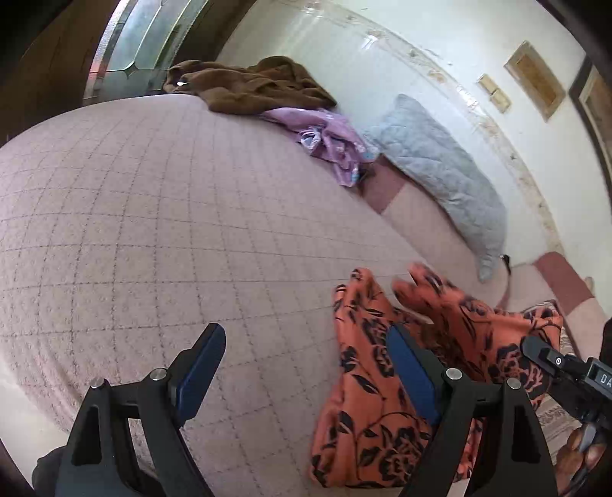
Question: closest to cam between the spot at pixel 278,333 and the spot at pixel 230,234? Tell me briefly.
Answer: The nearer one is the spot at pixel 278,333.

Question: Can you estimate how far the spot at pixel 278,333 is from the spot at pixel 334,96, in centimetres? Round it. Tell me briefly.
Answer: 91cm

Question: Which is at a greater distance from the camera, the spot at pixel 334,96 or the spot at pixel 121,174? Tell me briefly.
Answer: That would be the spot at pixel 334,96.

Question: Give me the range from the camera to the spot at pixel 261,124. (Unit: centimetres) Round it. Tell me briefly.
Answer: Roughly 48cm.

